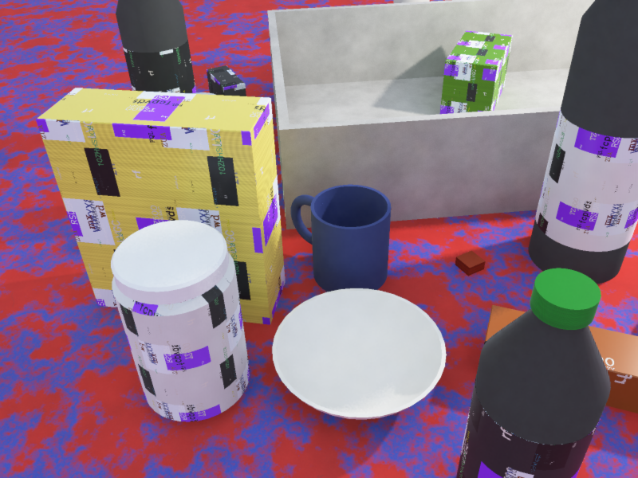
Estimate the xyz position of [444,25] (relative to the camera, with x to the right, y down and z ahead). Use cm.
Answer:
(19.5, -33.2, 93.6)

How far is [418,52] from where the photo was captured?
0.957 metres

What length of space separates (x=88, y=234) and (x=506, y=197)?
0.431 meters

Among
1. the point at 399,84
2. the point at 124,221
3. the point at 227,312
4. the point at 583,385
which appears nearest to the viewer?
the point at 583,385

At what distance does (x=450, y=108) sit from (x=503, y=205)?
240 millimetres

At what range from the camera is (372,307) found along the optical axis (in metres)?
0.525

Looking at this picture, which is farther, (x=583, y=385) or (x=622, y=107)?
(x=622, y=107)

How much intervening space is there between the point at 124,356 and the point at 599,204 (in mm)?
430

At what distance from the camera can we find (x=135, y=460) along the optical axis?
1.428 feet

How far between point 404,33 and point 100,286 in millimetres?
626

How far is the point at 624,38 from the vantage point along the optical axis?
44.3cm

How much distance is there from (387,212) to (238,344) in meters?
0.185

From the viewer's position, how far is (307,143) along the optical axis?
1.965ft

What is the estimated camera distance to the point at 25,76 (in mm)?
1043

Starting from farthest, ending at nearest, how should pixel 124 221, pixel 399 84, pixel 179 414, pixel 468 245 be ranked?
pixel 399 84 → pixel 468 245 → pixel 124 221 → pixel 179 414

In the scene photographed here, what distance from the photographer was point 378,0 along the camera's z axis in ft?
4.447

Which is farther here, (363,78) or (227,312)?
(363,78)

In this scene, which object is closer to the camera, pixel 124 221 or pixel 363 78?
pixel 124 221

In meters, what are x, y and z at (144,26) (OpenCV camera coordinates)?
(-0.193, -0.235, 0.667)

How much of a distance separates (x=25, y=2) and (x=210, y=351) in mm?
1330

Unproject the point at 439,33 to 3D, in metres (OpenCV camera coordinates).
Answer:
(0.189, -0.321, 0.943)

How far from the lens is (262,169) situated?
46.9 centimetres

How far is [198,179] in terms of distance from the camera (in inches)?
18.10
